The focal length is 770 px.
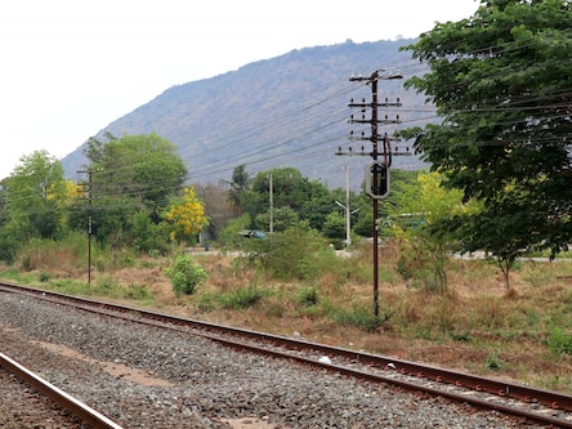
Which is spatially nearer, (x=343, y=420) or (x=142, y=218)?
(x=343, y=420)

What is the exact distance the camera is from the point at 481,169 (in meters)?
19.1

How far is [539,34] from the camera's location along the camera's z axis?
16.4m

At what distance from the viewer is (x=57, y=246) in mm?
66363

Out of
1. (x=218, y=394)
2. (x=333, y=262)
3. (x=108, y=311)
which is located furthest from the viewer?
(x=333, y=262)

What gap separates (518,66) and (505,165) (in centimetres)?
251

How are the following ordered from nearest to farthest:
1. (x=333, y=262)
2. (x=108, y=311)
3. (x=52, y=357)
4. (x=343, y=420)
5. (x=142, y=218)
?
1. (x=343, y=420)
2. (x=52, y=357)
3. (x=108, y=311)
4. (x=333, y=262)
5. (x=142, y=218)

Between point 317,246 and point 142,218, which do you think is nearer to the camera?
point 317,246

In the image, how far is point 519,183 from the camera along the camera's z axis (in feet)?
63.7

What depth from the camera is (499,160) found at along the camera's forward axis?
18.9 metres

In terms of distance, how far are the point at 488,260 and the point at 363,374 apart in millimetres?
13138

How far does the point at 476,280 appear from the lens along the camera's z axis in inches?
1436

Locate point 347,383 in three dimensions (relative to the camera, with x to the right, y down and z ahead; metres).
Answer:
(0.99, 2.74, 12.41)

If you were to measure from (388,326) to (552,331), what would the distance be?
169 inches

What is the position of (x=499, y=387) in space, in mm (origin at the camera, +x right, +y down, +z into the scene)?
(3194, 2586, 11396)

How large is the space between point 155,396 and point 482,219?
35.2 feet

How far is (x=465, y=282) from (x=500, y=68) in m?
19.7

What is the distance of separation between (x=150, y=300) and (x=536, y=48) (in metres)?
20.4

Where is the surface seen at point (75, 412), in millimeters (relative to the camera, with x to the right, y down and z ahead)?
(-2898, 2732, 10598)

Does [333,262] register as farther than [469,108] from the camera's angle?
Yes

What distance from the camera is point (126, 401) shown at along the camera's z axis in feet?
37.0

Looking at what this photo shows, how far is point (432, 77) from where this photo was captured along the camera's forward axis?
19.6 m

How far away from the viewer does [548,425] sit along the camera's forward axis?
926cm
